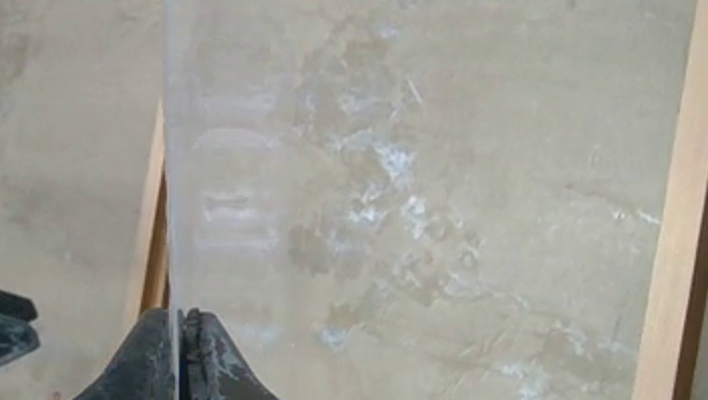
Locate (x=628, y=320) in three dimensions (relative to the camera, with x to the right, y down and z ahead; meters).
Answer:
(0.112, 0.050, 0.392)

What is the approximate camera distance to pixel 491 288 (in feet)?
1.412

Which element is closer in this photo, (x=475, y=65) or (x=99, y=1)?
(x=475, y=65)

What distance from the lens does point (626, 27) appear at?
403 mm

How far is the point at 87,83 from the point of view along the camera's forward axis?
0.647 meters

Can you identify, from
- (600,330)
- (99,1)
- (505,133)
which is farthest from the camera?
(99,1)

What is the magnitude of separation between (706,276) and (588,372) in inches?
2.55

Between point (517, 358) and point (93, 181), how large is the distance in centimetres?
35.1

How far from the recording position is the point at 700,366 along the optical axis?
37.3 centimetres

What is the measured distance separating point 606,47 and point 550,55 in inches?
1.01

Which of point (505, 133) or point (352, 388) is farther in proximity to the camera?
point (352, 388)

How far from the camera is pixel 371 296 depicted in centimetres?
47.2

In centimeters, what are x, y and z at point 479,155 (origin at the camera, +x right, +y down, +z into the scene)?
(5.8, -2.2, 44.0)

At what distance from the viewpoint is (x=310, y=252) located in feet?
1.635

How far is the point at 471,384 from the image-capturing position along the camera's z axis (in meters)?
0.432

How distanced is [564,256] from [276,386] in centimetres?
18.5

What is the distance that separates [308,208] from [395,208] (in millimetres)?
58

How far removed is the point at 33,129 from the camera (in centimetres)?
68.8

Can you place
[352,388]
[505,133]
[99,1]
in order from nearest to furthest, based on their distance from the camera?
1. [505,133]
2. [352,388]
3. [99,1]

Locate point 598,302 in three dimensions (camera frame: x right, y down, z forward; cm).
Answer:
(10.2, 4.4, 39.9)

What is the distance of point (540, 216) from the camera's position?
16.49 inches

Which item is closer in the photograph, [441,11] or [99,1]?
[441,11]

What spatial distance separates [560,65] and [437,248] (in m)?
0.105
